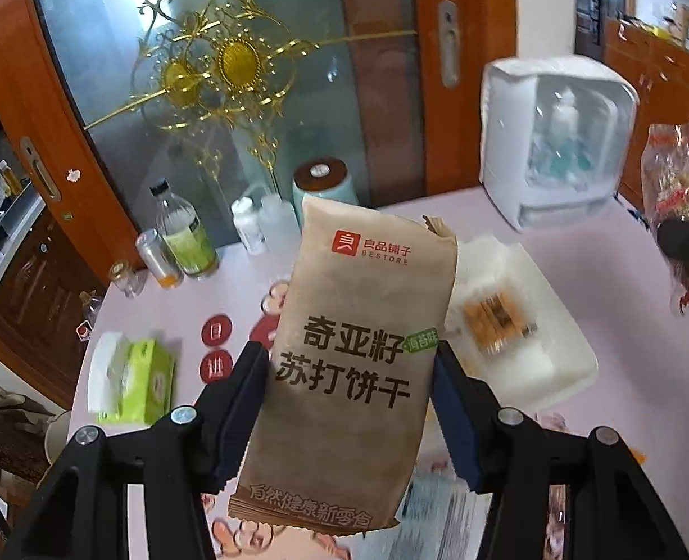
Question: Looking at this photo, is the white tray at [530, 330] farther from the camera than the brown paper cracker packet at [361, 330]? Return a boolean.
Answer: True

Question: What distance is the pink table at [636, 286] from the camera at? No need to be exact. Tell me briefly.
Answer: 0.44 m.

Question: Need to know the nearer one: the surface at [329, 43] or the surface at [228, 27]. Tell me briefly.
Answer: Should be the surface at [228, 27].

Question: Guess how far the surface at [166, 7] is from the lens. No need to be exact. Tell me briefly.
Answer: Roughly 0.35 m from the viewpoint.

